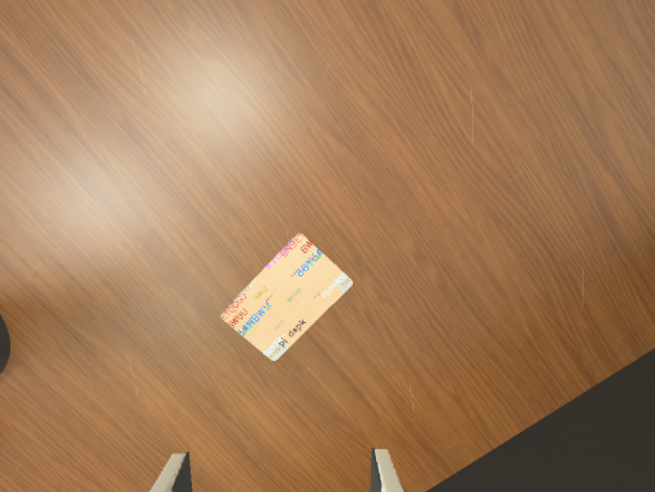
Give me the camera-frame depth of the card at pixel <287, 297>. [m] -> 0.323 m
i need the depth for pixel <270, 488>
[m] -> 0.359 m
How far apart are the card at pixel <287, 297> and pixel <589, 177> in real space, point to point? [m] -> 0.225 m
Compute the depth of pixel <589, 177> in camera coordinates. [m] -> 0.311 m
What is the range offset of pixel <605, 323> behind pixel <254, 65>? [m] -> 0.045 m
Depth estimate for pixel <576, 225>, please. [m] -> 0.318 m
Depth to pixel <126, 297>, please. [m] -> 0.320 m
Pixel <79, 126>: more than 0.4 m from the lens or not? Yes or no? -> no
